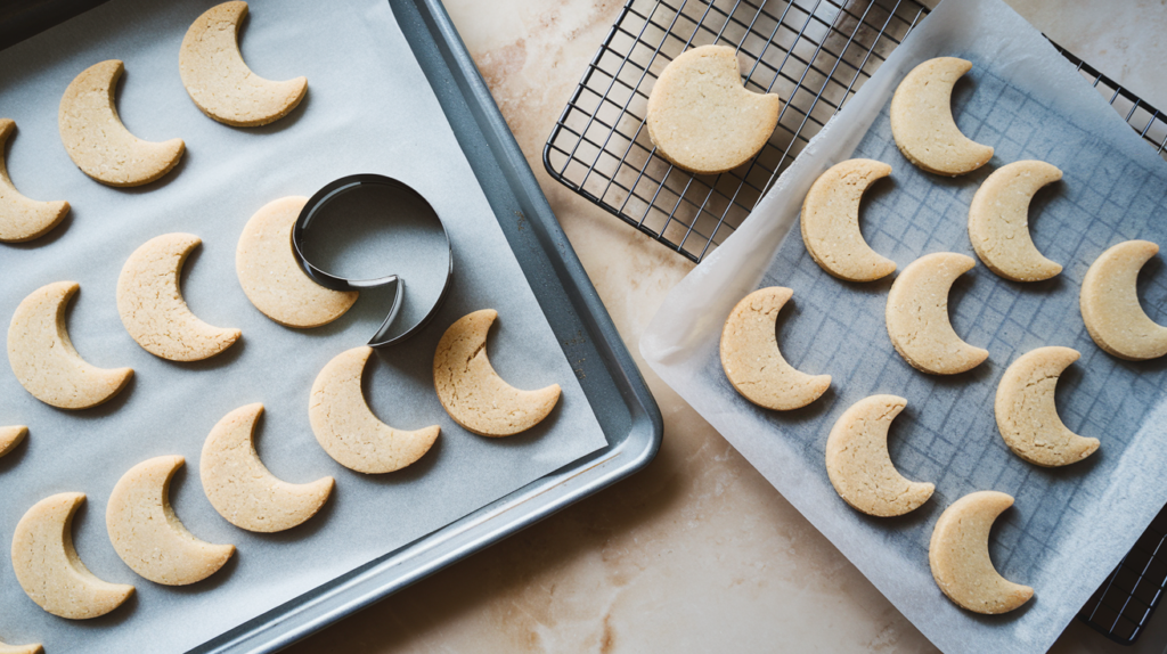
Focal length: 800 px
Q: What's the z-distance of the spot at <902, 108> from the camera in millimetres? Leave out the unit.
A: 337
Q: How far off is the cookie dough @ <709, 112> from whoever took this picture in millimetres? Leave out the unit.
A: 340
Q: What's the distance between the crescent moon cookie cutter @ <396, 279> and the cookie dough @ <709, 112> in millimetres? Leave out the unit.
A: 149
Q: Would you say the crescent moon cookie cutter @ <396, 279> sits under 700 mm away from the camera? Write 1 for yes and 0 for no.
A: 1
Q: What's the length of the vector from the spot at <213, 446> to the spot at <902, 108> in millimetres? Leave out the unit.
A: 322
